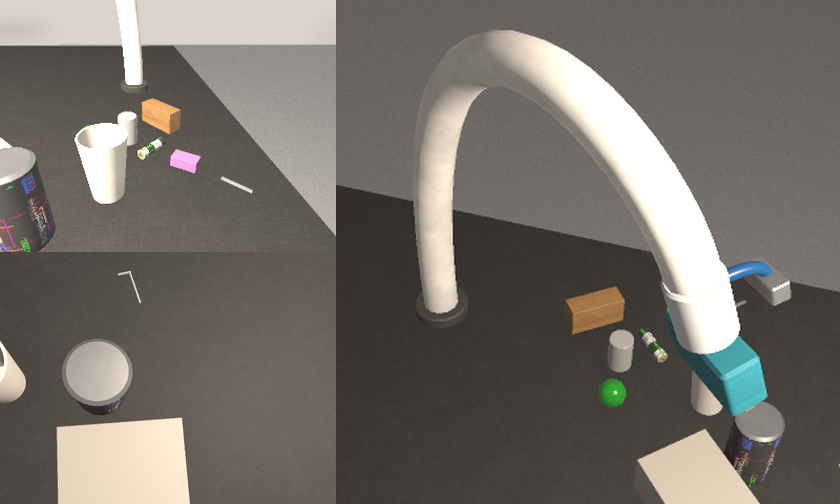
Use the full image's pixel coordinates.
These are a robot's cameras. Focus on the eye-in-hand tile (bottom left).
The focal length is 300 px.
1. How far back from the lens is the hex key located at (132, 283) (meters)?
about 0.436 meters
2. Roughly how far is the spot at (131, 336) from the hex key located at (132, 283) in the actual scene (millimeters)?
about 80 millimeters
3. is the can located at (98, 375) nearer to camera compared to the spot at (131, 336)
yes
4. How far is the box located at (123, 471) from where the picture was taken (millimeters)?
about 321 millimeters
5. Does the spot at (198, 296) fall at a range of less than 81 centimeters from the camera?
yes
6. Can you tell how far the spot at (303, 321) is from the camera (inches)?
about 19.0 inches
